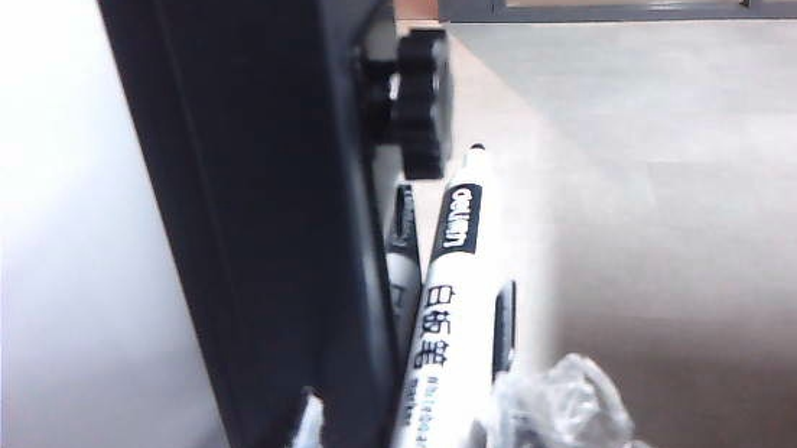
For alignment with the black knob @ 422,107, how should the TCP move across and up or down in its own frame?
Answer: 0.2 centimeters to the right; 4.1 centimeters up
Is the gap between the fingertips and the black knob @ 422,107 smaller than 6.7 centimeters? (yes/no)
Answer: yes
